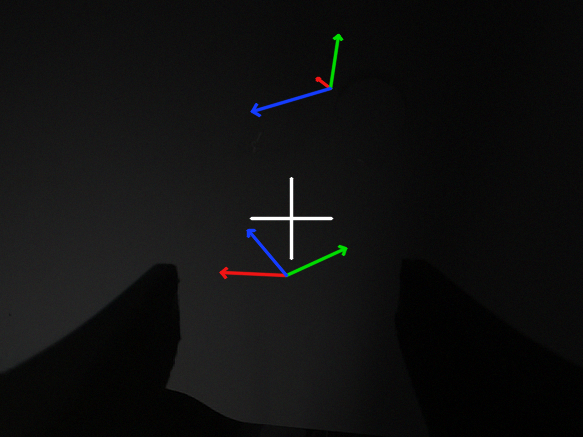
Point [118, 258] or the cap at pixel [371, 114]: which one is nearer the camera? the cap at pixel [371, 114]
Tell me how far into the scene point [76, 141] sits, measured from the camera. 290 mm
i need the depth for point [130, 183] 294 mm
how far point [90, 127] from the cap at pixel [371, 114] 176 mm
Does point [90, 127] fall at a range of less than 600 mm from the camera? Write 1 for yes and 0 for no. 1
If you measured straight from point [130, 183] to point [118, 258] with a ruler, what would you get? 58 mm
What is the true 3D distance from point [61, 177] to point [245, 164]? 128 mm
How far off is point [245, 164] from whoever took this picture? 277 mm
